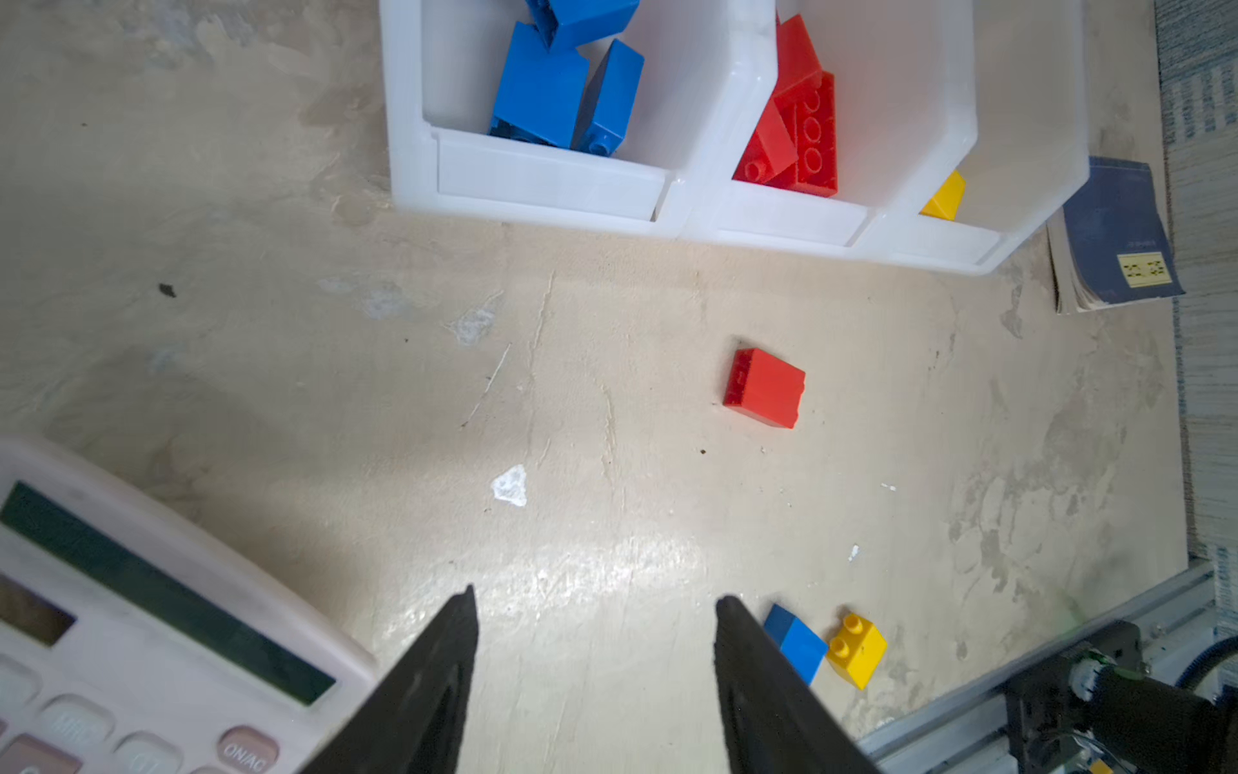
<question>With only rightward moves allowed in the camera's view, which of the calculator or the red lego near (767, 382) should be moved to close the gap between them?</question>
<answer>the calculator</answer>
<question>Which side of the red lego near (767, 382), right or left in the camera view, faces away from the calculator?</question>
<answer>right</answer>
<question>In a top-to-bottom list of what's in the photo, would the calculator be placed ahead of the red lego near (767, 382)?</question>
<answer>no</answer>
<question>If the rule is 'grab the red lego near (767, 382) unless it is farther from the camera than the calculator', should the red lego near (767, 382) be grabbed?</question>
<answer>no</answer>
